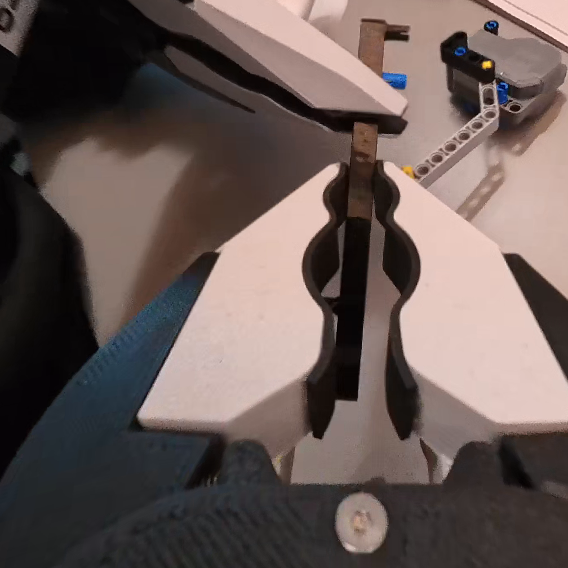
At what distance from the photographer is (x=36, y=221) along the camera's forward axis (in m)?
0.299

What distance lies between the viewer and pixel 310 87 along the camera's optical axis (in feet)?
0.411

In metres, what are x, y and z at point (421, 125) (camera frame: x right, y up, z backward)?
(0.074, 0.086, -0.227)

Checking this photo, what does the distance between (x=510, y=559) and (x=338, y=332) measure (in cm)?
8.4

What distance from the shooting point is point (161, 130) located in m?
0.329

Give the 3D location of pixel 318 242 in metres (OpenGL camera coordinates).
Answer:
(0.008, 0.010, -0.098)

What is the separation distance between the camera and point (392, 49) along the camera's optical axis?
0.819 feet

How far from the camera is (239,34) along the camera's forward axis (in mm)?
119

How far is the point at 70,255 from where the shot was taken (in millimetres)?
334

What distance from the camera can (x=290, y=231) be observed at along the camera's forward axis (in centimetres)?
10.1

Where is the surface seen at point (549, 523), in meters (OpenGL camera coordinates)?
(0.029, -0.026, -0.051)

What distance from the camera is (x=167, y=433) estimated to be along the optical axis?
7.0 cm

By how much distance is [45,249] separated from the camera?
287 millimetres
